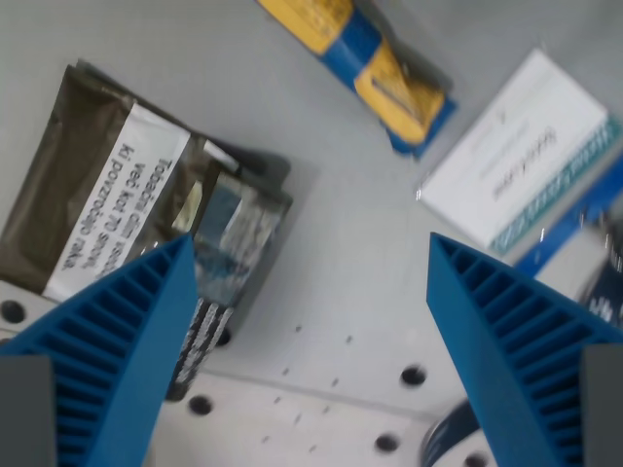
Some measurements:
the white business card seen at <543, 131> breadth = 2.8 inches
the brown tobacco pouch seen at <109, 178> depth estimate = 14.0 inches
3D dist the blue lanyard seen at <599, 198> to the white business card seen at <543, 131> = 2.2 inches
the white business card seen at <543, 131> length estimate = 4.1 inches
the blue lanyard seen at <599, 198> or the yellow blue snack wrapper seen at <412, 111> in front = the yellow blue snack wrapper
